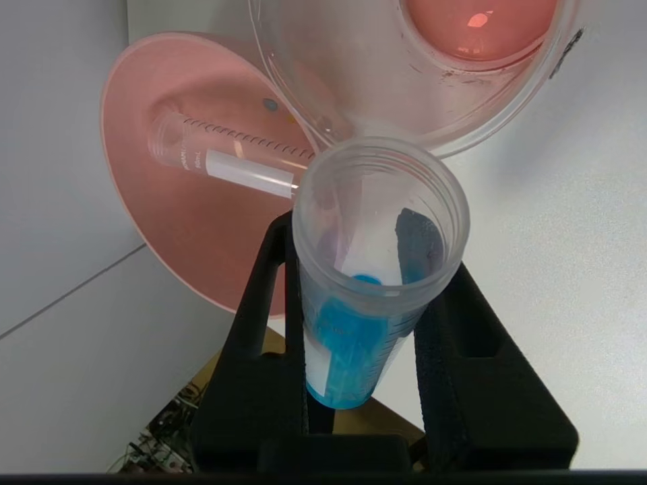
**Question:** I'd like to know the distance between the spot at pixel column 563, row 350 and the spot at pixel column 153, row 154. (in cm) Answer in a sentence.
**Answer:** The spot at pixel column 563, row 350 and the spot at pixel column 153, row 154 are 25.7 cm apart.

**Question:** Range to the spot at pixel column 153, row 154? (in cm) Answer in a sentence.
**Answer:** Along the camera's viewing axis, the spot at pixel column 153, row 154 is 24.4 cm out.

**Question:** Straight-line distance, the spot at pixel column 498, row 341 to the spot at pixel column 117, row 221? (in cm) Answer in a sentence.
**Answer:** As the crow flies, the spot at pixel column 498, row 341 to the spot at pixel column 117, row 221 is 36.7 cm.

